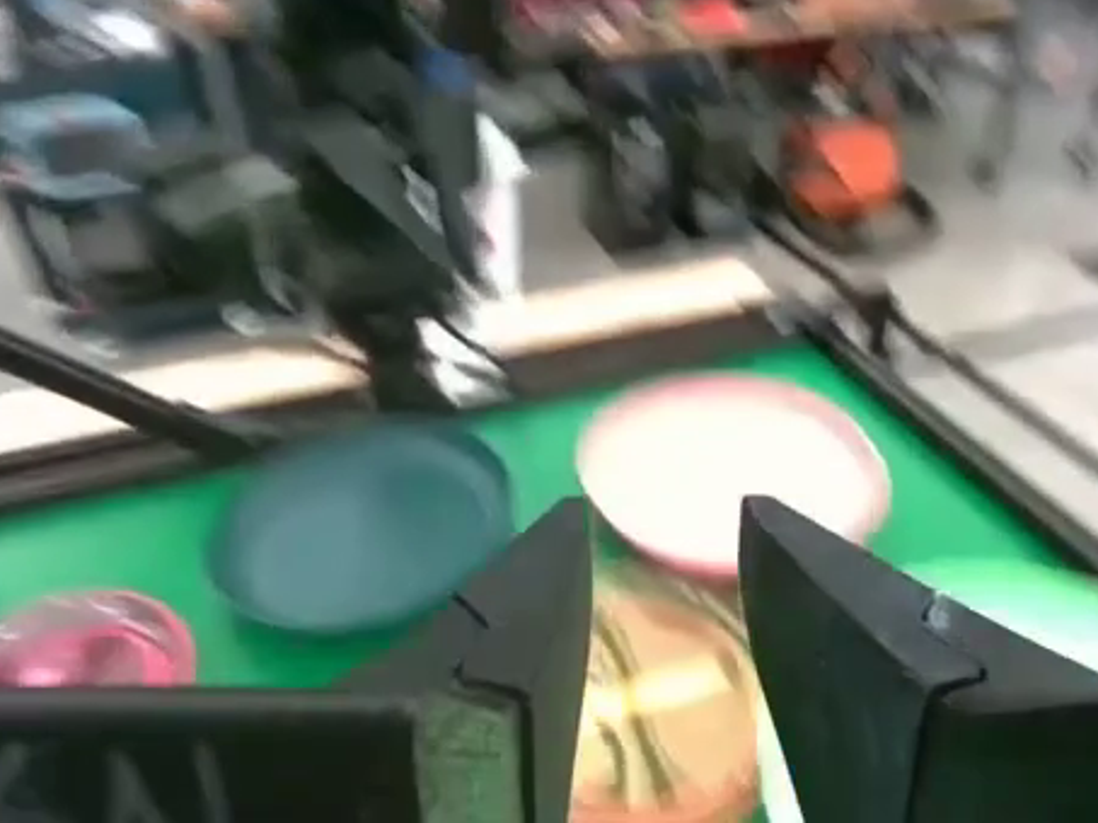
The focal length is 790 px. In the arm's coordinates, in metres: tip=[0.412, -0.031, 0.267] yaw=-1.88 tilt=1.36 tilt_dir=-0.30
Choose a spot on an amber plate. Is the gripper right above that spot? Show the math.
Amber plate: at (654, 703)
Where the gripper would land: below the image
Offset right in the image: about 0.002 m
Offset up in the image: about 0.171 m
Image right, in the arm's axes = (cos(yaw), sin(yaw)) = (cos(-1.88), sin(-1.88)) = (-0.304, -0.953)
Image up, in the arm's axes = (-sin(yaw), cos(yaw)) = (0.953, -0.304)
Move = offset right * image right + offset up * image up = 0.002 * (-0.304, -0.953) + 0.171 * (0.953, -0.304) = (0.162, -0.054) m
Target = tip + move = (0.412, -0.031) + (0.162, -0.054) = (0.574, -0.085) m
Distance to move = sqrt(0.162^2 + (-0.054)^2) = 0.171 m
Lined up (within 0.02 m)? 0.171 >= 0.02, so no
